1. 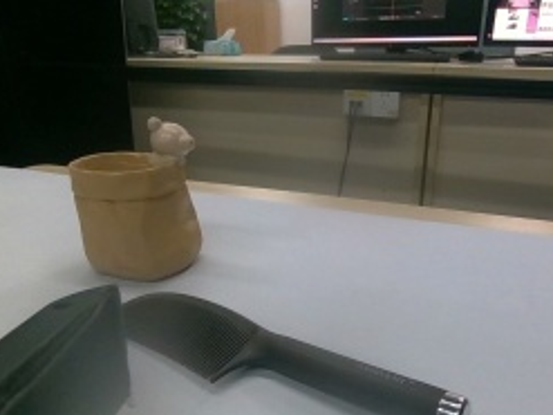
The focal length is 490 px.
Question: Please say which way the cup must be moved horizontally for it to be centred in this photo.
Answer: right

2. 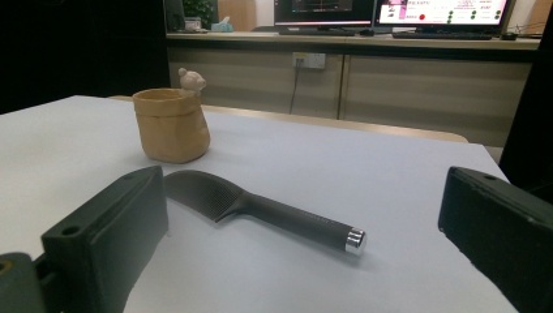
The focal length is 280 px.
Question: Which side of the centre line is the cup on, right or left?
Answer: left

